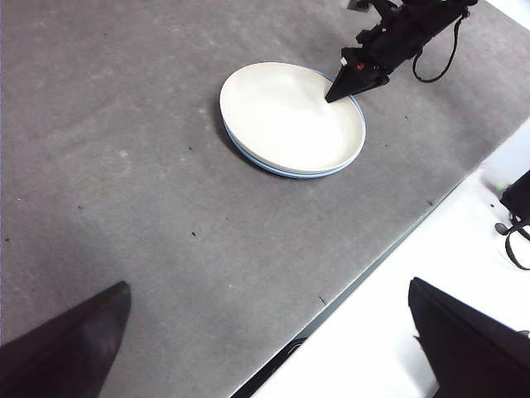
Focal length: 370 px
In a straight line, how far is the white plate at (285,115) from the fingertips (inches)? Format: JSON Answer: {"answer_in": 17.2}
